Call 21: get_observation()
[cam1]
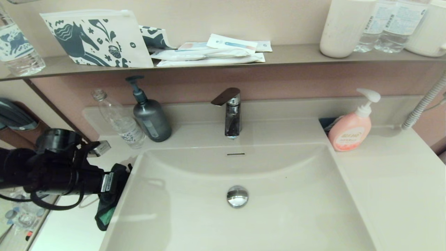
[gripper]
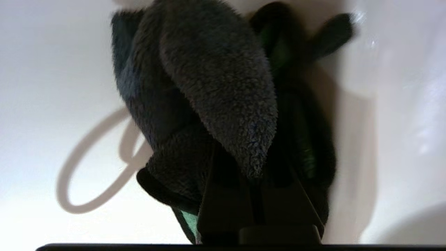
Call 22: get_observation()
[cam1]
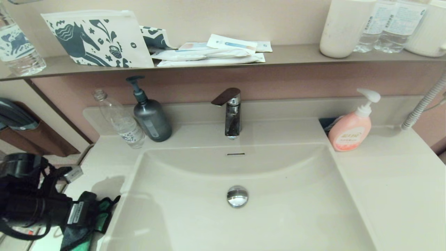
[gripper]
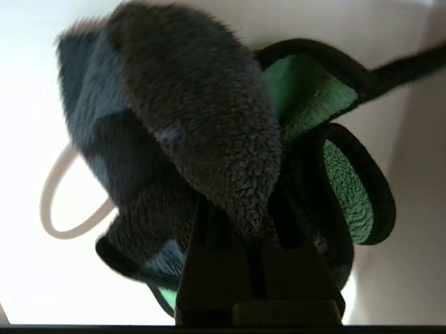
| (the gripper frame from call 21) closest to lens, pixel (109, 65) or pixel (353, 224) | Pixel (109, 65). |
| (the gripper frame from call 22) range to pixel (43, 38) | 12 centimeters. |
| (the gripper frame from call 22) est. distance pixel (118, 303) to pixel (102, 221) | 6 centimeters. |
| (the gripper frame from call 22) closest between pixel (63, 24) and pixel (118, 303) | Pixel (63, 24). |
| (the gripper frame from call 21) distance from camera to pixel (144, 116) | 12 centimeters. |
